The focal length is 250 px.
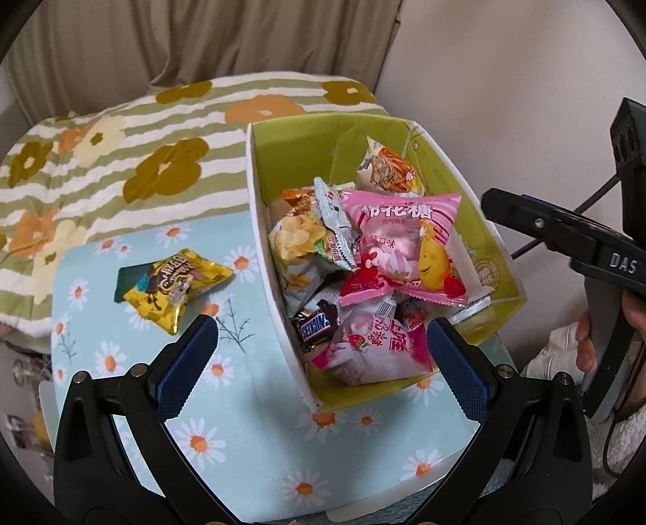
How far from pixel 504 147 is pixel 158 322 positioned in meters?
0.987

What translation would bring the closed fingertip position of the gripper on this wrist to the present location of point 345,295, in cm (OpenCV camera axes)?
(1.9, 0.6, 7.9)

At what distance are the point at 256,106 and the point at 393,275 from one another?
0.920 meters

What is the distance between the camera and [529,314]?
0.621 metres

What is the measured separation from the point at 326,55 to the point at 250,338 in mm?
1367

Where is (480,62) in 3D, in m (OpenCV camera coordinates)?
(0.562, -0.666, 0.570)

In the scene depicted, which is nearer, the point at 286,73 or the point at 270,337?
the point at 270,337

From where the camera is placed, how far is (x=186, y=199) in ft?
1.919

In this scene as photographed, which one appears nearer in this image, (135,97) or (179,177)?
(179,177)

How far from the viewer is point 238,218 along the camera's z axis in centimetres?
37.4

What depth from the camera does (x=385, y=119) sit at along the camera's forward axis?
1.128 feet

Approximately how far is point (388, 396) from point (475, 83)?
39.08 inches

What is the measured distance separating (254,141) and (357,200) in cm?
15.9

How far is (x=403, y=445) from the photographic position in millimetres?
227

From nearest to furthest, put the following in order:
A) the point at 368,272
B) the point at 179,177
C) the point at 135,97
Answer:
the point at 368,272
the point at 179,177
the point at 135,97

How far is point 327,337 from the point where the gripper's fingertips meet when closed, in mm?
125

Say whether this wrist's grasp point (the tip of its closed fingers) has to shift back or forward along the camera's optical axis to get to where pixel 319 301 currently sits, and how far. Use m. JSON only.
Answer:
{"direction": "forward", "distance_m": 0.116}

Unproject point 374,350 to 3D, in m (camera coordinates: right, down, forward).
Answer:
(0.041, 0.083, 0.187)

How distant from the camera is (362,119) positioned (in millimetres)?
338

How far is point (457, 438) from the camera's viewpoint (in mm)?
225

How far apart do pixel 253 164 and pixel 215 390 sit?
26.4 centimetres

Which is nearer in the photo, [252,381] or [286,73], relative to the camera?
[252,381]

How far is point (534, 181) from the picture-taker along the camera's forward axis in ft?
1.828

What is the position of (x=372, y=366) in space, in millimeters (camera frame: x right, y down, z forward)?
(39, 95, 182)

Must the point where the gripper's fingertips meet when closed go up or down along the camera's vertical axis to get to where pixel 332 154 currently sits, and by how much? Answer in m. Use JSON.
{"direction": "up", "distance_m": 0.179}

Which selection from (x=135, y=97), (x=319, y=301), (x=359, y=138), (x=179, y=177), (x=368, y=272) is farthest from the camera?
(x=135, y=97)

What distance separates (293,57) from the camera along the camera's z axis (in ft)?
3.291
